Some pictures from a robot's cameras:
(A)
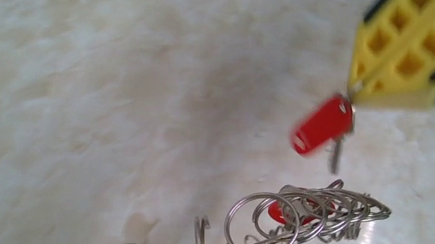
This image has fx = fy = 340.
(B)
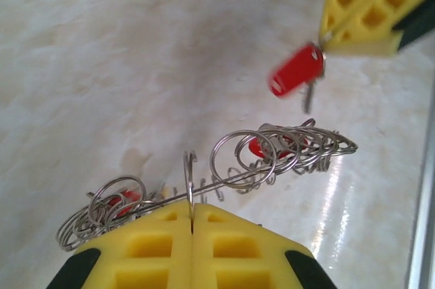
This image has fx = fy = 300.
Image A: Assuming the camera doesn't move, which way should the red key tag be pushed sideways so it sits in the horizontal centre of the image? Left.
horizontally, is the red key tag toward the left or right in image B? Right.
